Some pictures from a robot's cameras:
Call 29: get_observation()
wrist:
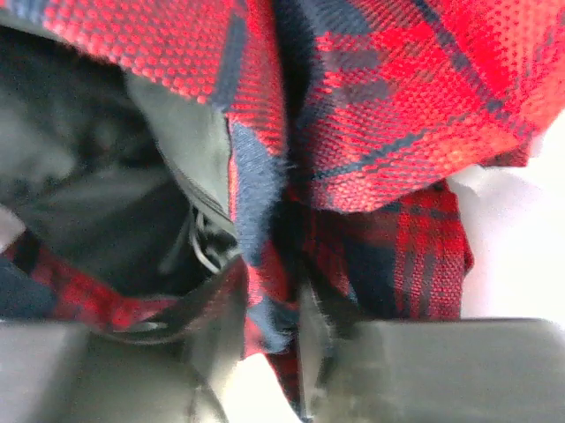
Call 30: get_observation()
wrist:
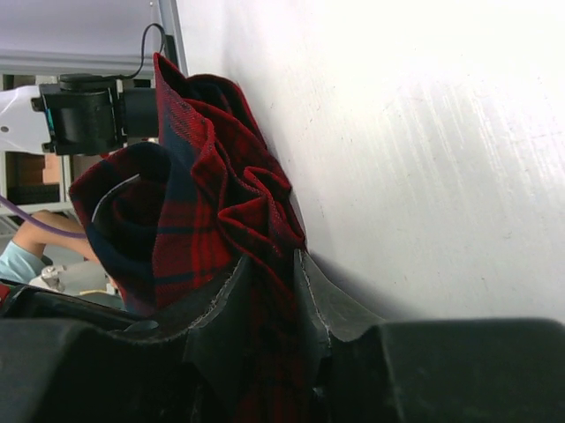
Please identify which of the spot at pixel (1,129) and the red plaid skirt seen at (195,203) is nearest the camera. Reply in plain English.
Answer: The red plaid skirt seen at (195,203), I think.
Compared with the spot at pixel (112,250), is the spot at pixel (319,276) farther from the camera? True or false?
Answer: False.
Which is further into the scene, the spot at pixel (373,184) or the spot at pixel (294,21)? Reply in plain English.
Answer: The spot at pixel (294,21) sits farther back.
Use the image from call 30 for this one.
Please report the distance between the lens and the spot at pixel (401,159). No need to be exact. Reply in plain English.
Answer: About 4 in.
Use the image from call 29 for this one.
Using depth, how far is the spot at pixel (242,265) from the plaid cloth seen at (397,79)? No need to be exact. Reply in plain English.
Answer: Close to 3 in.
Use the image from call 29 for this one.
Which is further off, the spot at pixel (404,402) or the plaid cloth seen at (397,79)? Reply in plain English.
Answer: The farther one is the plaid cloth seen at (397,79).
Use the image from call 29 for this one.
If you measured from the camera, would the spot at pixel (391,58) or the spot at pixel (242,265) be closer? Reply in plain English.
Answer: The spot at pixel (391,58) is the nearer one.
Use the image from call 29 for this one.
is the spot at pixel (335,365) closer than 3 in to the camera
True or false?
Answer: True.
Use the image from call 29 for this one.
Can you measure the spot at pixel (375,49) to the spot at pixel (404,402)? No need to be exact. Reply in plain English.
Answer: Estimated: 3 in.
